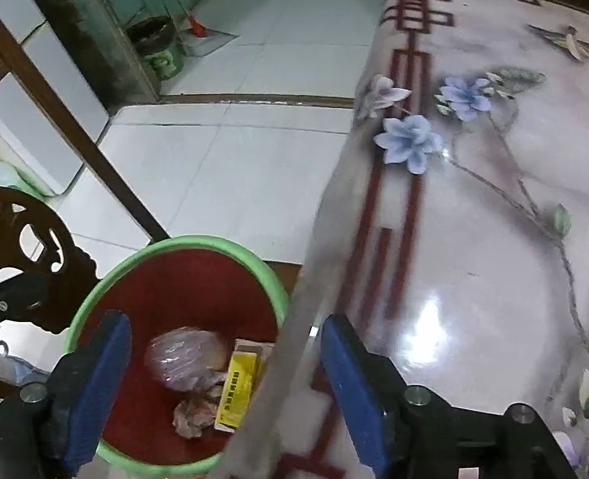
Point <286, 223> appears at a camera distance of 1.2 m.
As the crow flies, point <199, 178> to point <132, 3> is 1.1 m.
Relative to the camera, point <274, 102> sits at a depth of 1.5 m.
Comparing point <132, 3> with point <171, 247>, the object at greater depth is point <132, 3>.
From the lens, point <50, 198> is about 1.4 m away.
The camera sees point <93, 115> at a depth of 1.5 m.
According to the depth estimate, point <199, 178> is 1.3 m from the camera.
